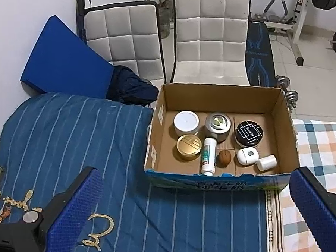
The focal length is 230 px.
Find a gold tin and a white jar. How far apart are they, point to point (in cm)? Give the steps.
Gold tin: pixel (188, 145), depth ≈ 57.1 cm
White jar: pixel (186, 121), depth ≈ 60.4 cm
Difference across the image ≈ 5.9 cm
Depth difference = 60.4 − 57.1 = 3.3 cm
Total distance = √(difference across the image² + depth difference²) = √(5.9² + 3.3²) = 6.8 cm
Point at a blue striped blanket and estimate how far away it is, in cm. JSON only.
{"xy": [126, 213], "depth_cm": 48.0}
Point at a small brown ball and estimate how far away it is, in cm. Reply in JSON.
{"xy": [224, 158], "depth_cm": 55.8}
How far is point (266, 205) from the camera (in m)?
0.50
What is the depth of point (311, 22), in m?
2.18
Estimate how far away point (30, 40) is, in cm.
65.7
